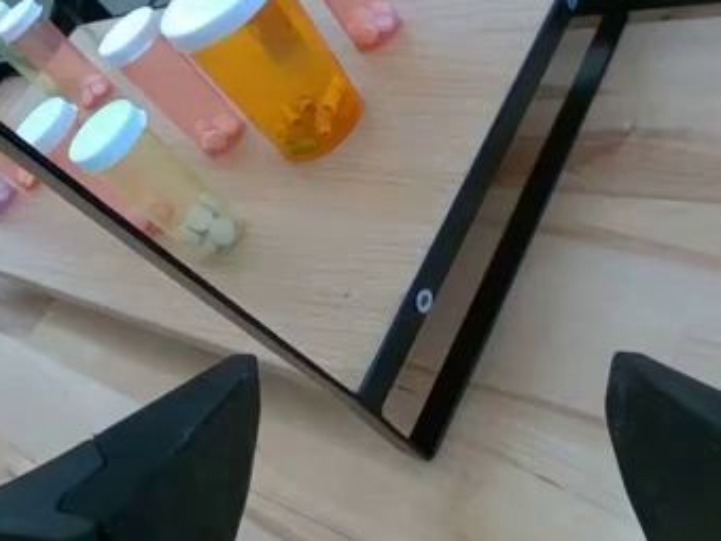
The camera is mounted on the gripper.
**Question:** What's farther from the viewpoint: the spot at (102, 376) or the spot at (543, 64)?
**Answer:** the spot at (102, 376)

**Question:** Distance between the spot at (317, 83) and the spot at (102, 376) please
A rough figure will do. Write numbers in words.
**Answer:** seventeen centimetres

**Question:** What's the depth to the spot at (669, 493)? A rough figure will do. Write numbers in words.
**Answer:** nine centimetres

